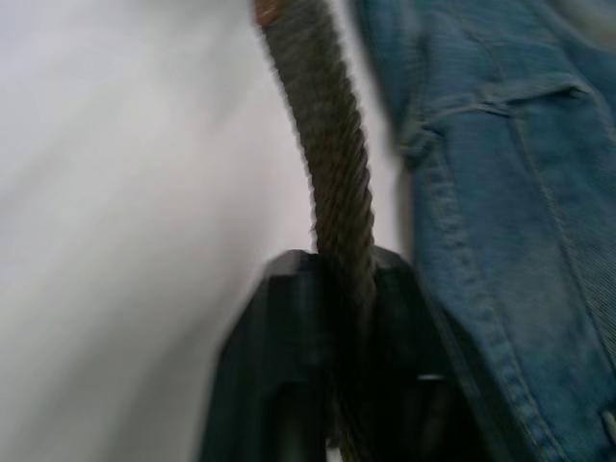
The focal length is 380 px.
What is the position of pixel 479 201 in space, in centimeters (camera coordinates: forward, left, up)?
(18.2, -8.5, 1.2)

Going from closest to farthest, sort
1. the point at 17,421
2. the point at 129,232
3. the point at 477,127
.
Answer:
1. the point at 17,421
2. the point at 129,232
3. the point at 477,127

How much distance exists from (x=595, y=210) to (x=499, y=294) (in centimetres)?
8.1

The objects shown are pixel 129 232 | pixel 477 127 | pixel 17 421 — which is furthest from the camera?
pixel 477 127

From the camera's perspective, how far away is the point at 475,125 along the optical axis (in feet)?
0.67

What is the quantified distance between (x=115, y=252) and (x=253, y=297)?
0.363 feet

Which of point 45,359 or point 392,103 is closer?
point 45,359

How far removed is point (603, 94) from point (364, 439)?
0.27 meters

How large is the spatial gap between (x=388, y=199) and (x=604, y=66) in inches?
7.38

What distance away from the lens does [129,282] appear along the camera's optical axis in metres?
0.15

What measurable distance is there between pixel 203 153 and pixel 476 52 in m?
0.18

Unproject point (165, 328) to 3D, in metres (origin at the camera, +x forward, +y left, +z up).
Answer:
(0.141, 0.053, -0.039)

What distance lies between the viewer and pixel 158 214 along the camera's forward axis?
0.16 m

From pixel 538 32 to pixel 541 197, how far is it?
13.7cm

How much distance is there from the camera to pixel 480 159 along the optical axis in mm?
194

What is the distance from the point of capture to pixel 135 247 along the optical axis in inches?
6.01

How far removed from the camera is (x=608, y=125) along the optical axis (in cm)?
21.7

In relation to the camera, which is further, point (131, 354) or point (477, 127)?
point (477, 127)

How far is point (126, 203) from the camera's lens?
0.16 meters

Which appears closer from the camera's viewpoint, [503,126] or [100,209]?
[100,209]

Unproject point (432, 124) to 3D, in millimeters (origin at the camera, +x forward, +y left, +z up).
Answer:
(200, -67, 54)

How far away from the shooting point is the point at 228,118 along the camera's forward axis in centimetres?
18.6

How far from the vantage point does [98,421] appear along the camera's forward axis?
12.4cm
